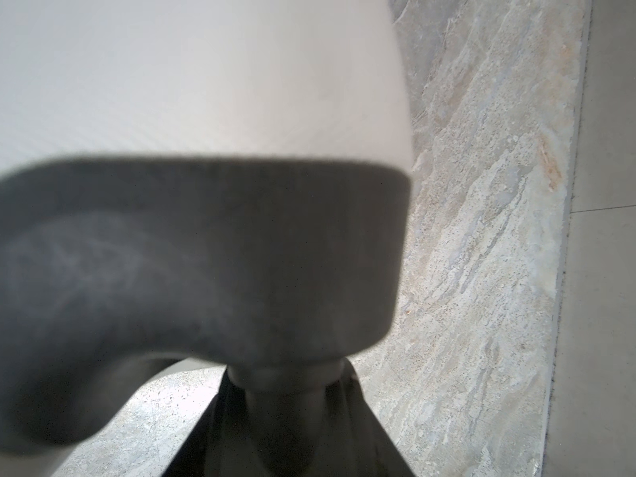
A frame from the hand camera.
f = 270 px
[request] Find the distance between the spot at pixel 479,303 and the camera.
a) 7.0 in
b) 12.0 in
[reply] b
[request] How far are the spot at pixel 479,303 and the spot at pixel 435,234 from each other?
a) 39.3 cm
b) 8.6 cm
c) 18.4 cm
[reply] b
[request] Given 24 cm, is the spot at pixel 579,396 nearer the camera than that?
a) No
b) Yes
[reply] a
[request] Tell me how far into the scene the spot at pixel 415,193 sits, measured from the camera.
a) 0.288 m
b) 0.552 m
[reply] a
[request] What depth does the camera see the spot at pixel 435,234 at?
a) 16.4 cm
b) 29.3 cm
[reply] b
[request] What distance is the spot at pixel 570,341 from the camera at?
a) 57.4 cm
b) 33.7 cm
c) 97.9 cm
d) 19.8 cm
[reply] b
